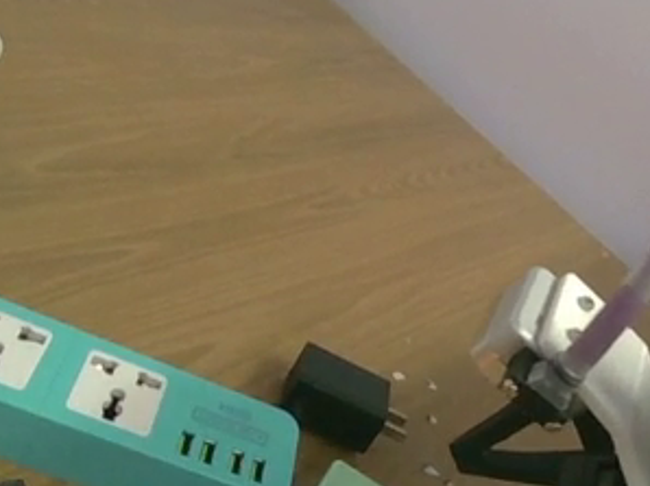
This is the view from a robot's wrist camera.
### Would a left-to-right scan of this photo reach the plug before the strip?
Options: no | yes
no

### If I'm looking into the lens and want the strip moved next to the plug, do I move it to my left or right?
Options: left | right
left

